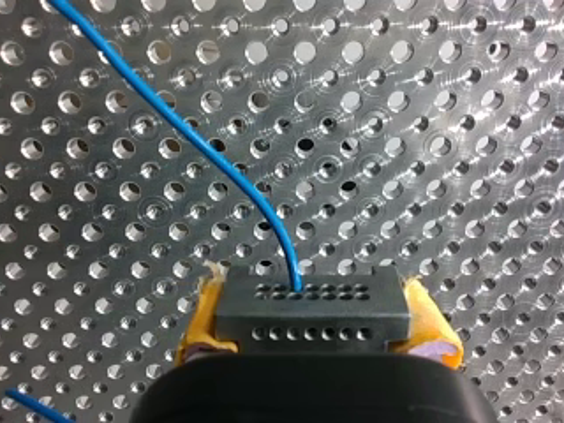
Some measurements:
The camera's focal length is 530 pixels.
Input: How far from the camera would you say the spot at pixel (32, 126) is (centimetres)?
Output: Maybe 23.6 cm.
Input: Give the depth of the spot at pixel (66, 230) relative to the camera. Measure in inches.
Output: Estimated at 10.0 in.
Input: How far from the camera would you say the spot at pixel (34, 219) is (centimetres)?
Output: Maybe 25.2 cm.
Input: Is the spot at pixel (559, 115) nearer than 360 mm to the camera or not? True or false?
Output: true
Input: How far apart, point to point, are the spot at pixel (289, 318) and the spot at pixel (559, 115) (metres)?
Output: About 0.177 m, straight-line.
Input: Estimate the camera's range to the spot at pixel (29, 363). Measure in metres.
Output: 0.282 m or so.
